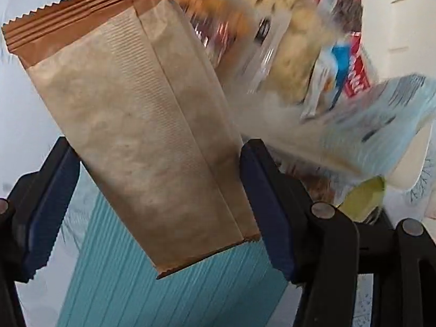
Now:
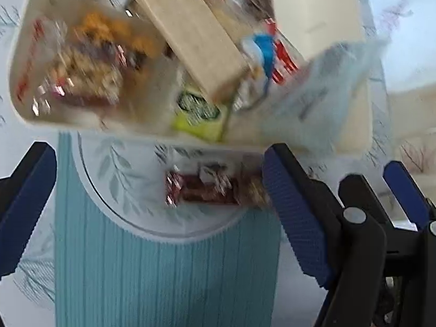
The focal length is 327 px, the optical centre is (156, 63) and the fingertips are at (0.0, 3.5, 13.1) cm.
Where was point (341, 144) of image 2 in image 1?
[393, 175]
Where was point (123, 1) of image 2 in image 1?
out of view
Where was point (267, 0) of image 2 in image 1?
[357, 12]
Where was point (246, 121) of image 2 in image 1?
[310, 127]
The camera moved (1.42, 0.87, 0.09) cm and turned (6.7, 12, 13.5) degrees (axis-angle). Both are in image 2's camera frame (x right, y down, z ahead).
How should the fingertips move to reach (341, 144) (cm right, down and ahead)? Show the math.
Match in image 1: (393, 175)
Lens distortion: too large to triangulate
Depth by eye ≈ 27.9 cm
Right of the camera ≈ 18.3 cm
Down from the camera ≈ 8.0 cm
Offset = (right, down, depth) - fingertips = (18.3, 8.0, 27.9) - (0.0, 3.5, 13.1) = (18.3, 4.5, 14.8) cm
Between the fingers? no
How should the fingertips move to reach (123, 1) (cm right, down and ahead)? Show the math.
Match in image 1: out of view, so can't triangulate
Depth by eye ≈ 28.2 cm
Right of the camera ≈ -3.0 cm
Down from the camera ≈ -5.4 cm
Offset = (right, down, depth) - fingertips = (-3.0, -5.4, 28.2) - (0.0, 3.5, 13.1) = (-3.0, -8.9, 15.1) cm
Between the fingers? no
